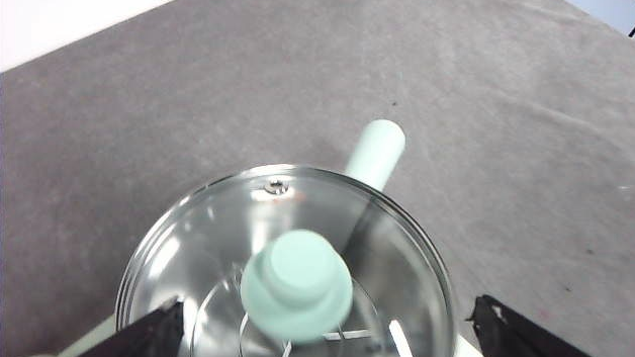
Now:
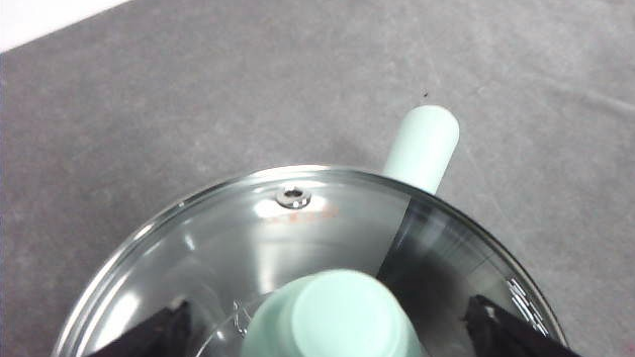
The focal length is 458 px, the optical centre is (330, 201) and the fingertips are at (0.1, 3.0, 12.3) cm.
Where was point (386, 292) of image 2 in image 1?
[327, 244]
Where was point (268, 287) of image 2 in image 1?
[257, 248]
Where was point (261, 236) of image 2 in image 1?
[253, 215]
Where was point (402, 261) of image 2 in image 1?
[347, 234]
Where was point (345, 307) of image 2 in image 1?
[303, 250]
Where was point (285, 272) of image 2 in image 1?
[270, 239]
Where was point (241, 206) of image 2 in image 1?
[240, 194]
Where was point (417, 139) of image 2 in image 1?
[372, 146]
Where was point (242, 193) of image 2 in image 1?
[241, 185]
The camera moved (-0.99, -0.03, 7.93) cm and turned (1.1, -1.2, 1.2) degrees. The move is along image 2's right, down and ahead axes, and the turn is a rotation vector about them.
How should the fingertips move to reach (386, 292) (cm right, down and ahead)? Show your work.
In image 1: (327, 244)
Lens distortion: small
Corrected for the turn = (327, 244) rotated by (-1.1, 1.2, -1.2) degrees = (338, 253)
Shift in x = 338 - 386 = -48 px
Pixels from centre = 338 - 330 = 8 px
Depth = (focal length * move right - pixels from centre * move ahead) / shift = (458 * (-0.99) - 8 * 7.93) / (-48) = (-453.42 - 63.44) / (-48) = -516.86 / (-48) = 10.8 cm
Right of the camera = (x - centre x) * depth / focal length = (386 - 330) * 10.8 / 458 = 1.3 cm
Down from the camera = (y - centre y) * depth / focal length = (292 - 201) * 10.8 / 458 = 2.1 cm
From the fingertips = (right, down, depth) - fingertips = (1.3, 2.1, 10.8) - (0.1, 3.0, 12.3) = (1.2, -0.9, -1.5) cm
Would closing now pinch that exact spot? maybe
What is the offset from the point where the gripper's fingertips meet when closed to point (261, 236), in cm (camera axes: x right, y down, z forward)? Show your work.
In image 1: (253, 215)
Lens distortion: small
Corrected for the turn = (253, 215) rotated by (-1.1, 1.2, -1.2) degrees = (263, 225)
Shift in y = 225 - 236 = -11 px
Pixels from centre = 225 - 201 = 24 px
Depth = (focal length * move down - pixels from centre * move ahead) / shift = (458 * (-0.03) - 24 * 7.93) / (-11) = (-13.74 - 190.32) / (-11) = -204.06 / (-11) = 18.6 cm
Right of the camera = (x - centre x) * depth / focal length = (261 - 330) * 18.6 / 458 = -2.8 cm
Down from the camera = (y - centre y) * depth / focal length = (236 - 201) * 18.6 / 458 = 1.4 cm
From the fingertips = (right, down, depth) - fingertips = (-2.8, 1.4, 18.6) - (0.1, 3.0, 12.3) = (-2.9, -1.6, 6.3) cm
Would closing now pinch that exact spot? no
